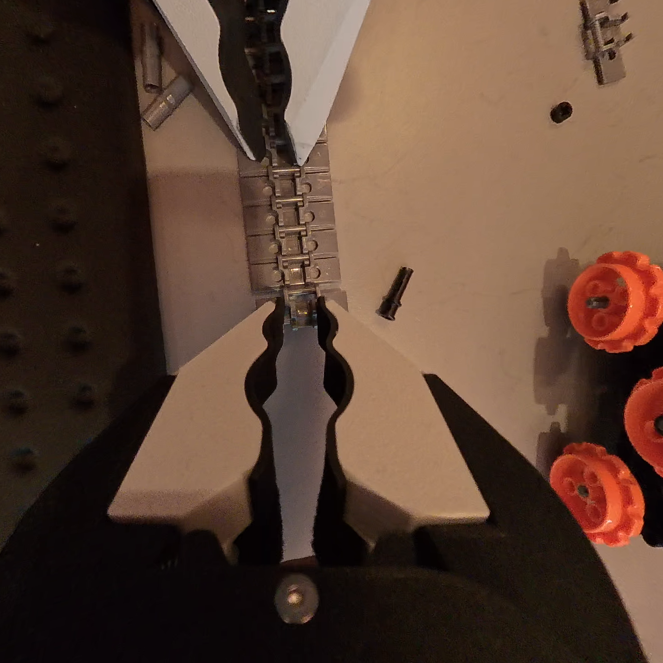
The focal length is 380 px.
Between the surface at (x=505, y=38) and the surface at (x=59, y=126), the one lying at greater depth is the surface at (x=505, y=38).
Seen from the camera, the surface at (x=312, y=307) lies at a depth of 163 mm.
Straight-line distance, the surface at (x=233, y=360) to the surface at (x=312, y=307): 70 mm.
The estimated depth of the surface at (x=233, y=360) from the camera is 97 mm.
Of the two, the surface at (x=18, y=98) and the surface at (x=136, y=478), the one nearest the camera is the surface at (x=136, y=478).
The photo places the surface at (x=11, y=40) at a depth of 123 mm.
